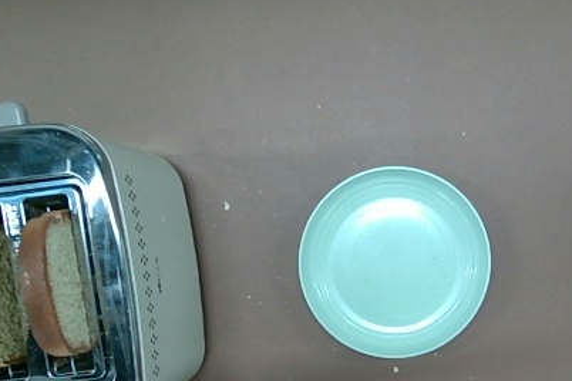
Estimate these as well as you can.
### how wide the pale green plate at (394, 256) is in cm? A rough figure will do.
20

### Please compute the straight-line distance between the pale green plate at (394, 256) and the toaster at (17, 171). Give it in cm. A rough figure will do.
35

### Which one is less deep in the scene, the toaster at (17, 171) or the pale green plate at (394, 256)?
toaster

